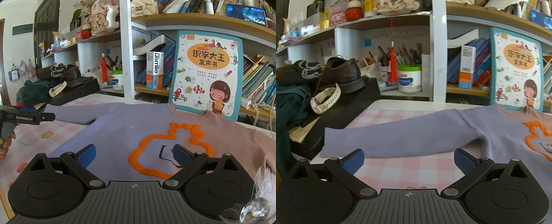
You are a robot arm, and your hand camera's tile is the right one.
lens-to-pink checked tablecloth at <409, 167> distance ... 8 inches
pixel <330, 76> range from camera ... 14 inches
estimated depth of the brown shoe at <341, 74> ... 14 inches
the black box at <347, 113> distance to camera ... 13 inches
